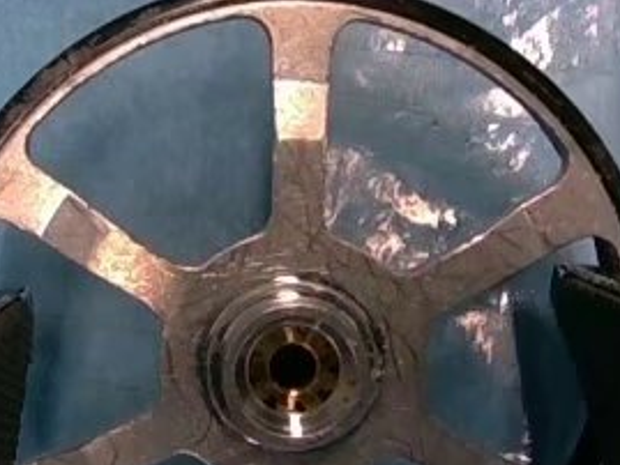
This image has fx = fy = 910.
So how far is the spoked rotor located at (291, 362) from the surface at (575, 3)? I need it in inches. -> 2.9
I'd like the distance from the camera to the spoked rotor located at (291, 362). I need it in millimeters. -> 95
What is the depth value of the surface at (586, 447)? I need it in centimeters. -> 10.9
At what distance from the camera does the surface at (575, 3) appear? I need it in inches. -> 5.3
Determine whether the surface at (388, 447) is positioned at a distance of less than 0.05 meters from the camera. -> No.
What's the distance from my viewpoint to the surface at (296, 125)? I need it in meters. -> 0.097
